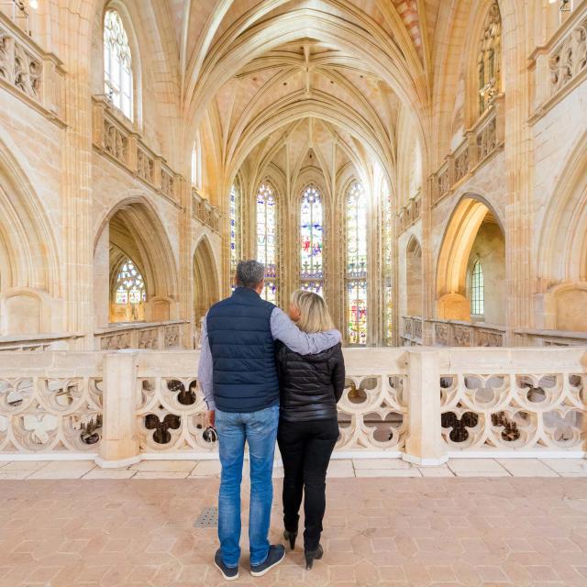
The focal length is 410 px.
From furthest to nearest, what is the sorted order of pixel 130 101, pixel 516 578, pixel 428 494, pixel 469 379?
pixel 130 101
pixel 469 379
pixel 428 494
pixel 516 578

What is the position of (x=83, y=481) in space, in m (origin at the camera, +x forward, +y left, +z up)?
(3.30, 1.68, -1.51)

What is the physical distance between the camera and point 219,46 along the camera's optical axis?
45.8ft

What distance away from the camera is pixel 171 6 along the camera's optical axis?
40.3 ft

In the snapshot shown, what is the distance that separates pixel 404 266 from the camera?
18.4 m

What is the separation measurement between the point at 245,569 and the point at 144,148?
434 inches

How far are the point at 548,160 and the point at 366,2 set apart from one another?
34.0ft

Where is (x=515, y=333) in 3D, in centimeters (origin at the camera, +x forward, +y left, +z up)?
(704, -381, -68)

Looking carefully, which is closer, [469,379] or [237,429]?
[237,429]

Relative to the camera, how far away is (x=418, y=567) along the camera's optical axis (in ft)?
7.34

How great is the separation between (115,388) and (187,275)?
10.4 m

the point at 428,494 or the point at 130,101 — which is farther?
the point at 130,101

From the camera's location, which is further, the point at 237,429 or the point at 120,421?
the point at 120,421

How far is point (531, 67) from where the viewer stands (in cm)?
710

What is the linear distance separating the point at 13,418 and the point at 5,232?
4321 mm

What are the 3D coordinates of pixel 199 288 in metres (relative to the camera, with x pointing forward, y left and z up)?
(19.38, 4.43, 0.24)

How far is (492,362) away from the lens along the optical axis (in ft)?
12.5

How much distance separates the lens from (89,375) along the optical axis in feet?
12.7

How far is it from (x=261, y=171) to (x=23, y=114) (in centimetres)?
2067

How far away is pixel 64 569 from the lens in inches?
87.7

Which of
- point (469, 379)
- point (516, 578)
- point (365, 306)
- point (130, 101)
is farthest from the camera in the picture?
point (365, 306)

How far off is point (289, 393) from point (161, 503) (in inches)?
58.1

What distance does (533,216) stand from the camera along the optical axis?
23.0ft
